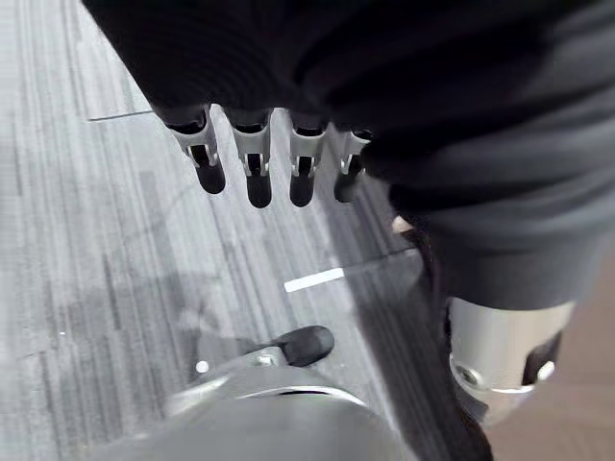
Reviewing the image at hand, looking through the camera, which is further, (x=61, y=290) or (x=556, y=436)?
(x=61, y=290)

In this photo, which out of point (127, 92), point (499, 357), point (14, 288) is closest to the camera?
point (499, 357)

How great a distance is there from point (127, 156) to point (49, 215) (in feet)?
0.62

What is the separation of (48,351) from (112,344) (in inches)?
4.21

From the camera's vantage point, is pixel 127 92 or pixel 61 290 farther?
pixel 127 92

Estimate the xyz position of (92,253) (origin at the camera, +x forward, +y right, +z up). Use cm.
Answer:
(57.1, -43.8, -2.6)

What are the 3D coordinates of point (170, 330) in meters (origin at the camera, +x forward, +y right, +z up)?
(0.551, -0.275, -0.173)

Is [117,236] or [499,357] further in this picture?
[117,236]

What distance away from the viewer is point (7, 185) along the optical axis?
1.910ft

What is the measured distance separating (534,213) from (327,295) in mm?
578

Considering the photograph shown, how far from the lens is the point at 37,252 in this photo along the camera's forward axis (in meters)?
0.56

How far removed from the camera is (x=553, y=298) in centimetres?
6.4

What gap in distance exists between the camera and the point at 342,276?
2.089 ft

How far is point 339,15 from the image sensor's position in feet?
0.16

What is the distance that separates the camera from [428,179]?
0.06 meters

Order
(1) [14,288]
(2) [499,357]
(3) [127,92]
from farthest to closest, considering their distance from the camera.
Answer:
(3) [127,92], (1) [14,288], (2) [499,357]

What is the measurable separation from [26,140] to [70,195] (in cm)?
16.8

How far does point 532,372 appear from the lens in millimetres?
79

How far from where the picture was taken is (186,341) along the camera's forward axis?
550mm

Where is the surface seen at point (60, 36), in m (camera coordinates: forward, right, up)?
(0.705, -0.632, 0.502)

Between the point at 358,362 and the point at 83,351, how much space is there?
0.51 m

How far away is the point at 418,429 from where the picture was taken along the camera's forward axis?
0.57 m

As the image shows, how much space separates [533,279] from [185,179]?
0.69 metres
